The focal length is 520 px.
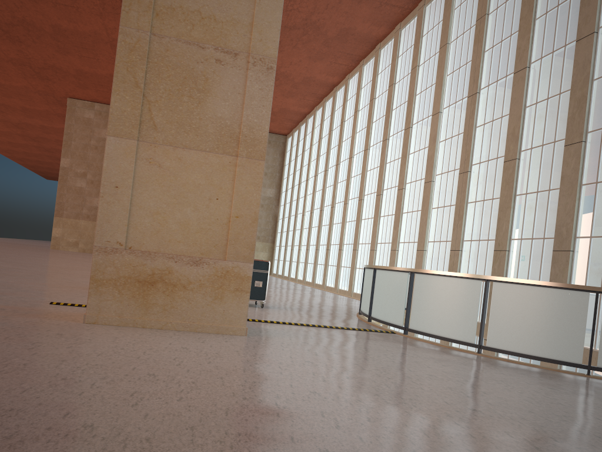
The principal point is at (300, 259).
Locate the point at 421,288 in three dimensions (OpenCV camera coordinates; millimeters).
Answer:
(3076, 726, 13245)

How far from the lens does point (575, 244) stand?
54.1ft

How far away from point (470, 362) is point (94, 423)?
308 inches

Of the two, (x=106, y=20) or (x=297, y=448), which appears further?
(x=106, y=20)

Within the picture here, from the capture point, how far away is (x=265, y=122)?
1042 centimetres

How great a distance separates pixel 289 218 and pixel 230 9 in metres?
48.0

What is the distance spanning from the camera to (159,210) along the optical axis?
9990 mm

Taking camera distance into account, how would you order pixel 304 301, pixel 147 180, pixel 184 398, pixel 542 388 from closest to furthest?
pixel 184 398 < pixel 542 388 < pixel 147 180 < pixel 304 301

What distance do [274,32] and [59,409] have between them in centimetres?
840

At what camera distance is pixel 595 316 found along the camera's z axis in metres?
10.2

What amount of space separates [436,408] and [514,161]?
15976 millimetres

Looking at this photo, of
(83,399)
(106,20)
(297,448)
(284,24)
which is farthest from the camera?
(106,20)

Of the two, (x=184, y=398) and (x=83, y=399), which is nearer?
(x=83, y=399)

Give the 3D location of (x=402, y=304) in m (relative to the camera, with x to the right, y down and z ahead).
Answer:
(2.72, 1.19, 13.94)

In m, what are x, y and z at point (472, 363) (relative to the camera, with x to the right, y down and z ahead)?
(3.38, 2.03, 10.21)

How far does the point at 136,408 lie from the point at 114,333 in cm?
424

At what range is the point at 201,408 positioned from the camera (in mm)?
5232

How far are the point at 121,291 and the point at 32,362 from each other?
11.9ft

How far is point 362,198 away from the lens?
3579cm

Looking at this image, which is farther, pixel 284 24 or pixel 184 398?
pixel 284 24

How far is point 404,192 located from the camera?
2942cm

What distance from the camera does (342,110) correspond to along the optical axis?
42.9 m

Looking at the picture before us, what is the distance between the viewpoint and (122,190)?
9796mm
